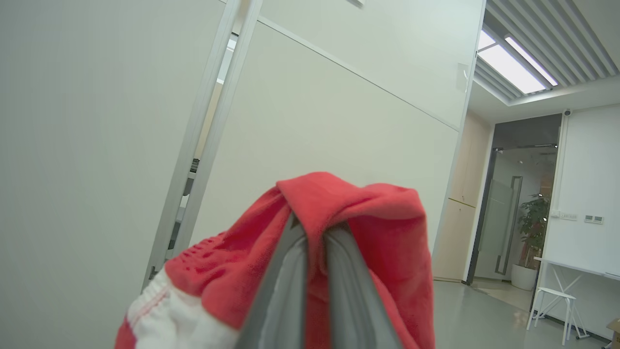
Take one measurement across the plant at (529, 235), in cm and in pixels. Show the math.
True size ≈ 118.2 cm
Endpoints: (525, 267), (536, 194)
Size in the image = √((536 − 525)² + (267 − 194)²) = 74 px
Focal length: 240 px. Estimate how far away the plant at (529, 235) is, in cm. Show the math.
Distance from the camera = focal length × true size ÷ size in the image = 240 × 118.2 ÷ 74 = 383.4 cm
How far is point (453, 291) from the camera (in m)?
2.883
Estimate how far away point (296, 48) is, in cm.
76.3
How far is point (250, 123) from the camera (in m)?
0.710
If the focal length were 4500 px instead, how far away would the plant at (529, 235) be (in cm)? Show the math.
Distance from the camera = focal length × true size ÷ size in the image = 4500 × 118.2 ÷ 74 = 7187.8 cm
